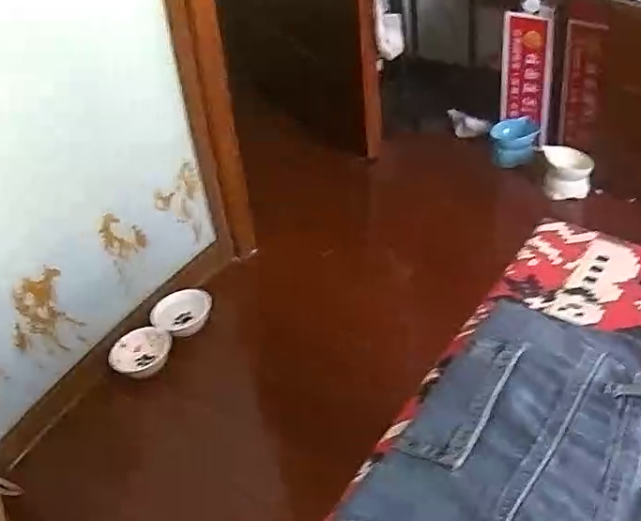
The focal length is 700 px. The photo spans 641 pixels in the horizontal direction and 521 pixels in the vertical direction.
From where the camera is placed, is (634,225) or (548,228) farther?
(634,225)

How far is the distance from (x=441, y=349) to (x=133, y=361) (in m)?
0.60

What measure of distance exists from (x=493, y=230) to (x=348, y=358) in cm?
51.1

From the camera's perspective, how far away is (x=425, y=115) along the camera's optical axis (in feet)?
6.73

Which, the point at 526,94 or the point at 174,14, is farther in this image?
the point at 526,94

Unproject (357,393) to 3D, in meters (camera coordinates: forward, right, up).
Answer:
(1.241, 0.065, -0.239)

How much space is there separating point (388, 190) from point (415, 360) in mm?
624

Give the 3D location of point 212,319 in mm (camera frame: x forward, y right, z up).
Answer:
(1464, -228, -118)

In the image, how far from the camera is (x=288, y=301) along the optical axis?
4.832ft

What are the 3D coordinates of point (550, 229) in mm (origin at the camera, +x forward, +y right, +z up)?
(658, 221, 34)

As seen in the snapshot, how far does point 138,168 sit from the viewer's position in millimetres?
1323

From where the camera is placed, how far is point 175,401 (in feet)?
4.23

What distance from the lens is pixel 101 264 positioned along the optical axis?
1.31m

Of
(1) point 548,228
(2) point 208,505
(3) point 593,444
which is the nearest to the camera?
(3) point 593,444

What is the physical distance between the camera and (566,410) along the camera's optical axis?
438 millimetres

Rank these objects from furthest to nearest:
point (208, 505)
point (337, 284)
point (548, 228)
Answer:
1. point (337, 284)
2. point (208, 505)
3. point (548, 228)

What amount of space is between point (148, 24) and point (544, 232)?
0.90 m

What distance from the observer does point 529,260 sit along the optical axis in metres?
0.62

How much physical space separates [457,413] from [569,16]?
55.20 inches

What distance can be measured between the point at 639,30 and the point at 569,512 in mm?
1346

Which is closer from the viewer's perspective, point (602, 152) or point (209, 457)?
point (209, 457)

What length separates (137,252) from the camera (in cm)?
138.2

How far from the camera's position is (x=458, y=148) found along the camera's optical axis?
1.93m
